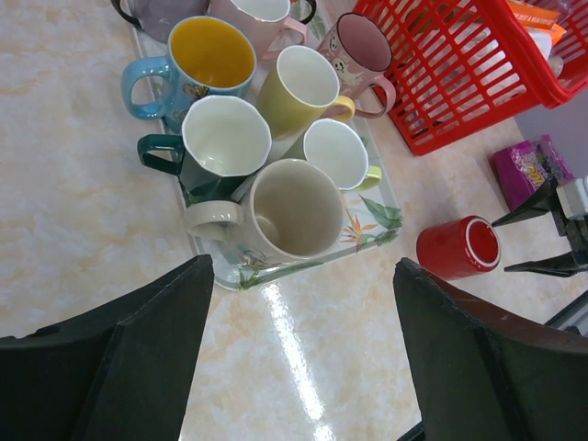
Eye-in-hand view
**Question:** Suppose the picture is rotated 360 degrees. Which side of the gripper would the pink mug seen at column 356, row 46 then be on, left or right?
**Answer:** right

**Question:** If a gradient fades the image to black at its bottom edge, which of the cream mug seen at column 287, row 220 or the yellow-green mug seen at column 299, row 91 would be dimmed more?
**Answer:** the cream mug

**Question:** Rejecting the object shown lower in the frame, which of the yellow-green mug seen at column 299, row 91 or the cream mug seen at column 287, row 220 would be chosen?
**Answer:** the yellow-green mug

